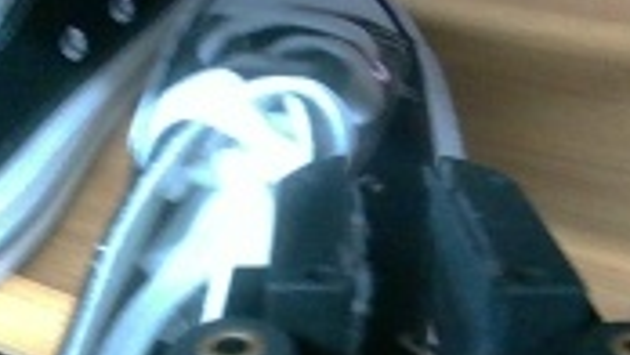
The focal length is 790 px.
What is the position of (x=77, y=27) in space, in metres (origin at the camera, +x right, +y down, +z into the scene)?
(-0.068, -0.043, 0.227)

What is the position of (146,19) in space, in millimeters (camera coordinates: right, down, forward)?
(-54, -50, 251)

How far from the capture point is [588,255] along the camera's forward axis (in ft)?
0.700

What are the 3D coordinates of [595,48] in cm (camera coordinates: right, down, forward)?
(9.5, -4.3, 26.7)

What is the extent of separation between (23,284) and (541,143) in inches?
6.25

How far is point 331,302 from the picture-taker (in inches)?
3.09

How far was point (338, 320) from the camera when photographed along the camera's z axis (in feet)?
0.259

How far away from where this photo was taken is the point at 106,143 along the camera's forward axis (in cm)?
25.2

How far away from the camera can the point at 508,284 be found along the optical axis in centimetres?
7.7

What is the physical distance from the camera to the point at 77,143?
237mm

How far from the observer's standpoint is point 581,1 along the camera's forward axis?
0.284 m

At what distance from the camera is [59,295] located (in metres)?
0.218

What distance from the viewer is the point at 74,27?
22.5 cm
